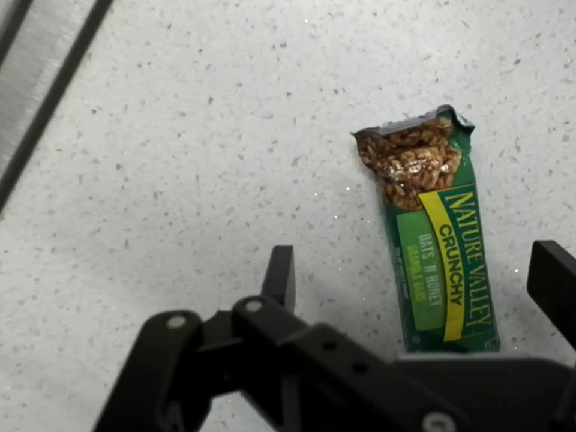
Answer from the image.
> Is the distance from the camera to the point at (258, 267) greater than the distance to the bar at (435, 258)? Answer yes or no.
Yes.
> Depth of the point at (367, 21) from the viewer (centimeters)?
Approximately 19.1 cm.
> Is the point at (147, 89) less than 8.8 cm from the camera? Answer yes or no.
No.
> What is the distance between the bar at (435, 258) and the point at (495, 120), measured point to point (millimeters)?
Approximately 69 mm.
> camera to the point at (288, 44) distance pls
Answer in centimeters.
Approximately 19.6 cm.
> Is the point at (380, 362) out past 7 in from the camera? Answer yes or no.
No.
